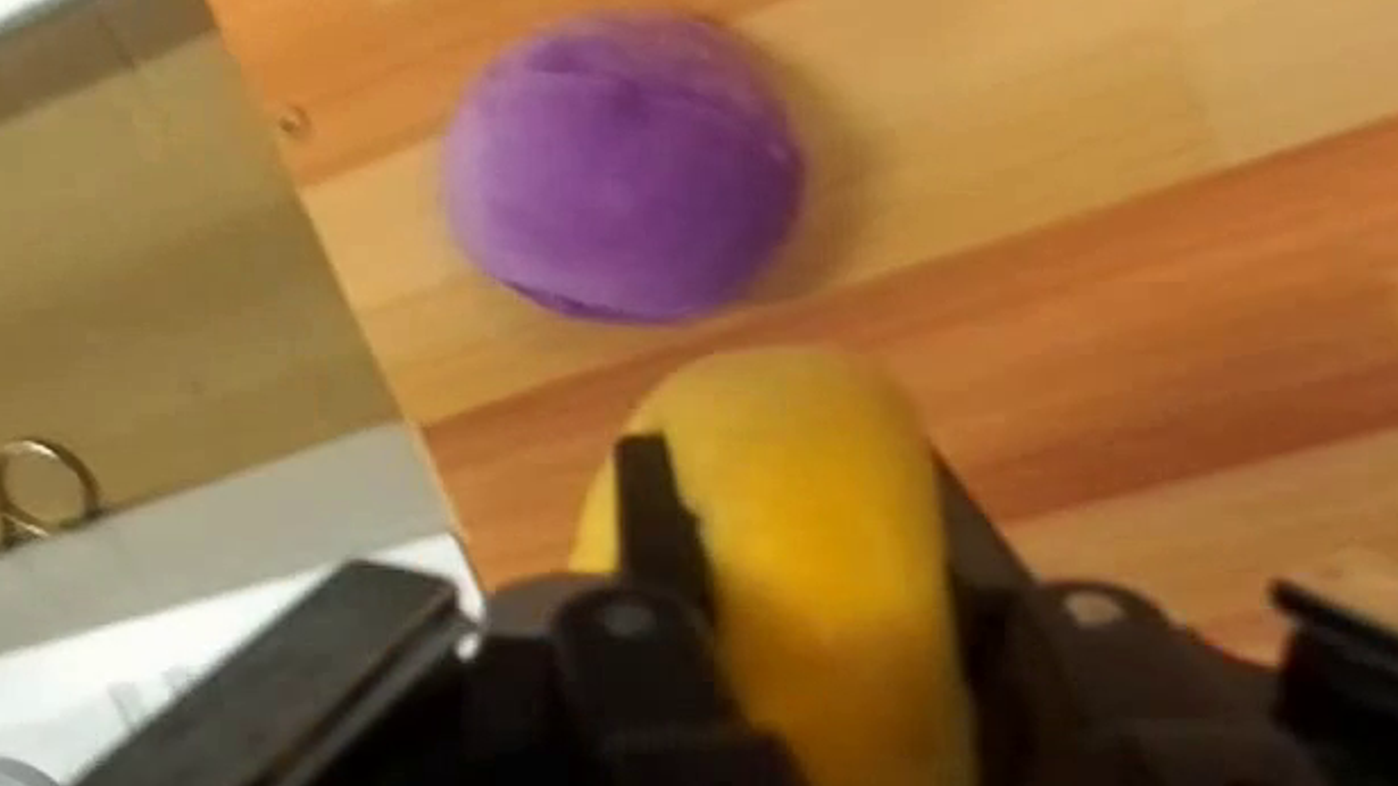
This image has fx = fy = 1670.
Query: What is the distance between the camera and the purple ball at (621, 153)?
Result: Close to 0.297 m.
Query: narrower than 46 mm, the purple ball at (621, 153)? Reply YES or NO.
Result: NO
